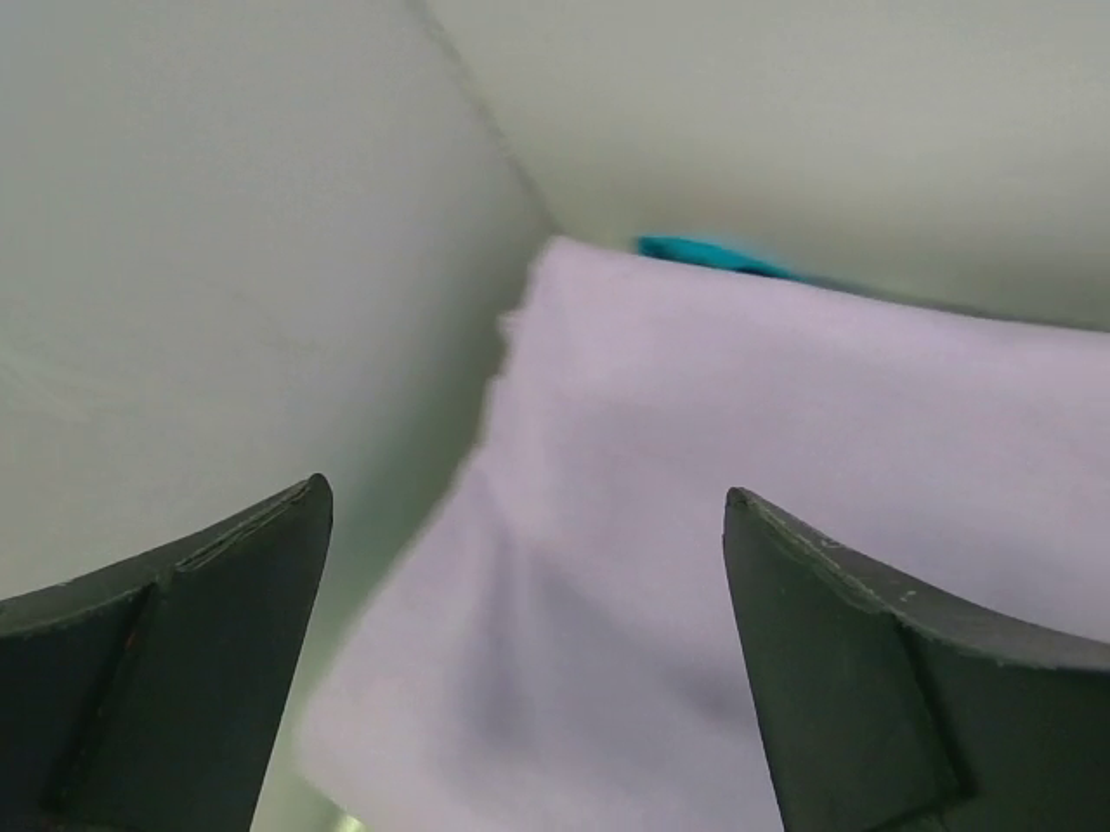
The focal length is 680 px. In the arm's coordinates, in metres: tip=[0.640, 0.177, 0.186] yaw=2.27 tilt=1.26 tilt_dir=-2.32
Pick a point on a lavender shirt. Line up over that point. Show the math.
Lavender shirt: pixel (746, 408)
Where the gripper would land: (628, 561)
Error right in the picture ≈ 0.043 m
Error up in the picture ≈ 0.048 m
Picture right, in the arm's axes = (cos(yaw), sin(yaw)) = (cos(2.27), sin(2.27)) = (-0.644, 0.765)
Picture up, in the arm's axes = (-sin(yaw), cos(yaw)) = (-0.765, -0.644)
Move = error right × picture right + error up × picture up = 0.043 × (-0.644, 0.765) + 0.048 × (-0.765, -0.644) = (-0.064, 0.002) m
New position = tip + move = (0.640, 0.177) + (-0.064, 0.002) = (0.576, 0.179) m
Length of the move = √((-0.064)² + 0.002²) = 0.064 m
Already lined up (within 0.02 m)? 0.064 ≥ 0.02, so no
